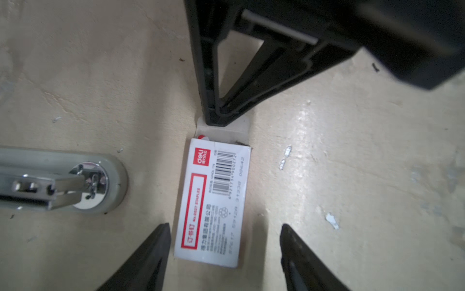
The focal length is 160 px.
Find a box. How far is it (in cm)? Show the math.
Location: (217, 170)
Edge pixels: (182, 198), (243, 207)
Apparent size = √((243 − 182)² + (207 − 198)²) = 62 px
Physical size ≈ 3.9 cm
Distance from the camera = focal length × physical size ÷ apparent size = 160 × 3.9 ÷ 62 = 10.1 cm
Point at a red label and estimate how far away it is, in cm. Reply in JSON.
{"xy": [197, 185], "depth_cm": 10.3}
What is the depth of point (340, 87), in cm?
11.9
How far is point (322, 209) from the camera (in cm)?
11.1
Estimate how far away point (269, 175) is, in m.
0.113
